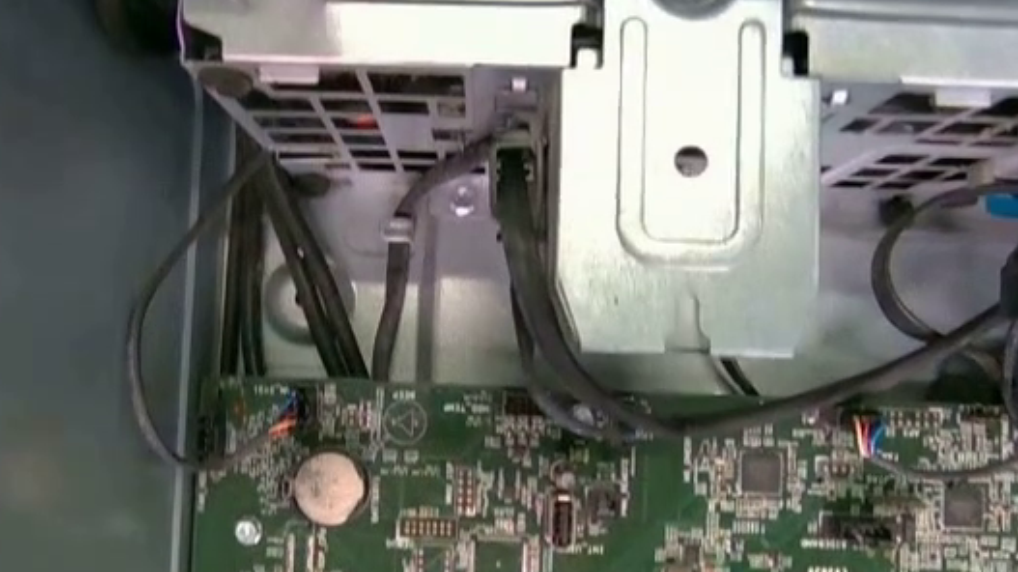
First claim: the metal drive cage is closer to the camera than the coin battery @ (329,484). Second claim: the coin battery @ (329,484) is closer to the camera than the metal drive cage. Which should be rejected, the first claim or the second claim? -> the second claim
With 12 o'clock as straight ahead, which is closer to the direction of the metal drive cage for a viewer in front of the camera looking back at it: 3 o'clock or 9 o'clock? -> 9 o'clock
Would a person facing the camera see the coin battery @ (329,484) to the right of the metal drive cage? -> yes
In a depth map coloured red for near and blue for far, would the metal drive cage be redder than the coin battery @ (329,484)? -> yes
